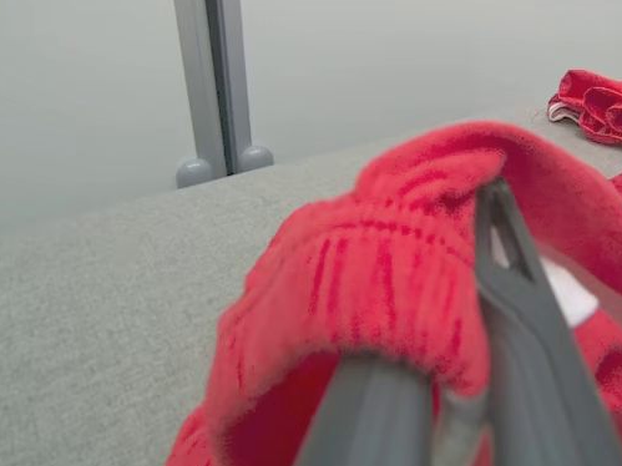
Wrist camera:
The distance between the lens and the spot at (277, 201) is 16.4 inches.
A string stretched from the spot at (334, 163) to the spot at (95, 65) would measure 12.7 inches.
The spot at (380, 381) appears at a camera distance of 2.6 inches.
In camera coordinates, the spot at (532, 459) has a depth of 2.3 inches.
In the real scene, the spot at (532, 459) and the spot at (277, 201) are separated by 14.2 inches, point to point.
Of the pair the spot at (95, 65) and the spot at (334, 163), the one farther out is the spot at (95, 65).
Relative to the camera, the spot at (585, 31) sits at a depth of 34.4 inches.
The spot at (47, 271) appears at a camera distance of 14.9 inches.
